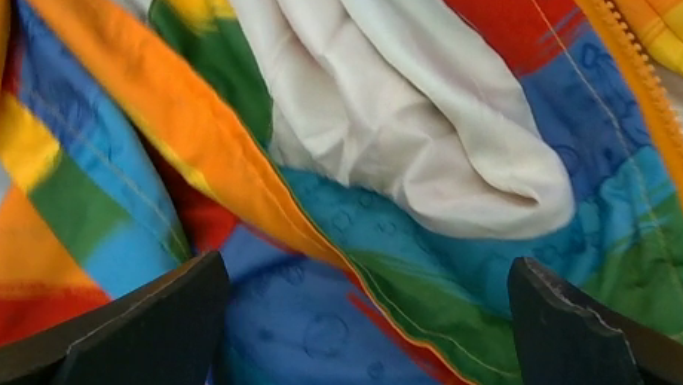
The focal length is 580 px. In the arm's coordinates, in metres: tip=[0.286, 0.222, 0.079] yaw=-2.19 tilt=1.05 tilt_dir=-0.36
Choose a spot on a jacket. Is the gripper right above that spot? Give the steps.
Jacket: pixel (361, 64)
Going straight down, the gripper lands at: (437, 271)
Error right in the picture ≈ -0.017 m
Error up in the picture ≈ 0.067 m
Picture right, in the arm's axes = (cos(yaw), sin(yaw)) = (cos(-2.19), sin(-2.19)) = (-0.580, -0.814)
Picture up, in the arm's axes = (-sin(yaw), cos(yaw)) = (0.814, -0.580)
Move = error right * picture right + error up * picture up = -0.017 * (-0.580, -0.814) + 0.067 * (0.814, -0.580) = (0.064, -0.025) m
New position = tip + move = (0.286, 0.222) + (0.064, -0.025) = (0.350, 0.197) m
Distance to move = sqrt(0.064^2 + (-0.025)^2) = 0.069 m
Lined up (within 0.02 m)? 0.069 >= 0.02, so no
